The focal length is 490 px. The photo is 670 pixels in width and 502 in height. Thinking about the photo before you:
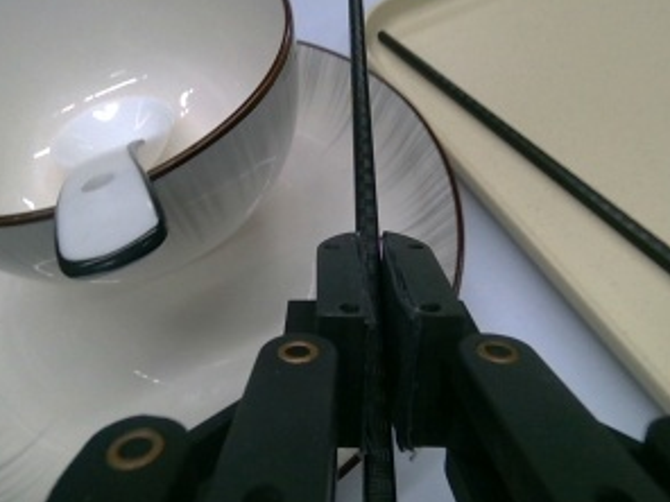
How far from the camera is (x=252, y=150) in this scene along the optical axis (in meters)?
0.116

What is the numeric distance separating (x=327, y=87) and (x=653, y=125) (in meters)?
0.125

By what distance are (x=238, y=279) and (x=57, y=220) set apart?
86 mm

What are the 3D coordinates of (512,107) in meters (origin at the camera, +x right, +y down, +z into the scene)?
(0.071, -0.058, 0.199)

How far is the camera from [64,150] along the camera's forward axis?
0.526 feet

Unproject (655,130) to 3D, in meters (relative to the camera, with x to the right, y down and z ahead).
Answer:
(0.121, -0.046, 0.188)

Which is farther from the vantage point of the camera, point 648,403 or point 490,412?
point 648,403

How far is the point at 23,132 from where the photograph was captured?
15.5 centimetres

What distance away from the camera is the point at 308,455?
0.052 metres

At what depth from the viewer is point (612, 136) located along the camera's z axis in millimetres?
187

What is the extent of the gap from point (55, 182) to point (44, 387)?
0.213 feet

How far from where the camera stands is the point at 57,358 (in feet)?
0.505

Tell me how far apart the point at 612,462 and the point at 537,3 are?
0.239 metres

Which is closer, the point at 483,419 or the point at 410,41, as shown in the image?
the point at 483,419

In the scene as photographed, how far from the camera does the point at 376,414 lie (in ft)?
0.275

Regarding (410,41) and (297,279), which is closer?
(297,279)

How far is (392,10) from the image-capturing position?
230mm
